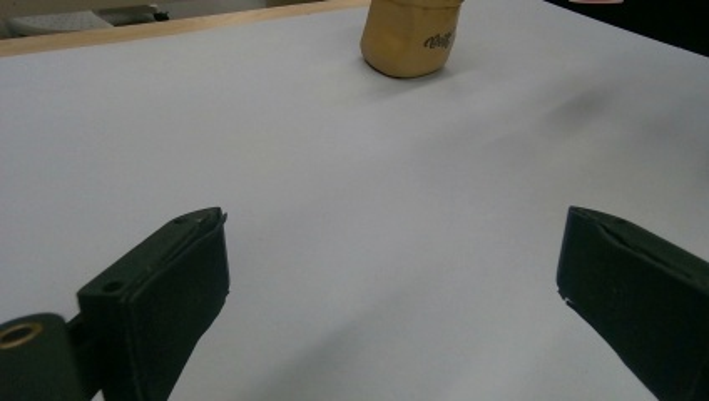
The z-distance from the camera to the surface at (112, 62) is two hundred ninety-one millimetres.
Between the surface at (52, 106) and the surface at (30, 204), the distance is ninety-eight millimetres.
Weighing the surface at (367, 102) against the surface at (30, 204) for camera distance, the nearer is the surface at (30, 204).
